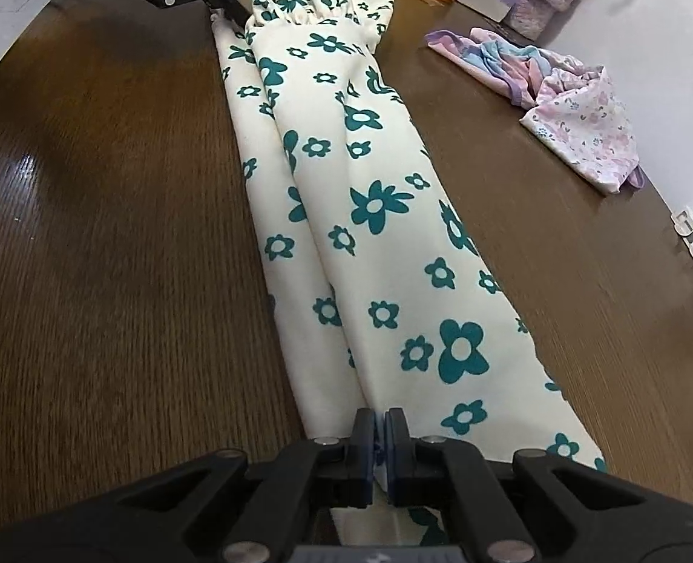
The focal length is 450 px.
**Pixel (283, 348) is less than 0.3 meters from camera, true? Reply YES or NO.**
YES

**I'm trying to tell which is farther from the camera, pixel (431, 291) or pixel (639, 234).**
pixel (639, 234)

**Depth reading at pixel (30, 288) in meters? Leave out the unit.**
0.151

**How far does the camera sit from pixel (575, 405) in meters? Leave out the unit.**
0.226

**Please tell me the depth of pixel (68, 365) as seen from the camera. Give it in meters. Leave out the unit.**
0.142

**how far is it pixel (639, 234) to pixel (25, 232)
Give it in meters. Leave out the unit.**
0.531

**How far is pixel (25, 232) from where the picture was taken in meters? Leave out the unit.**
0.163

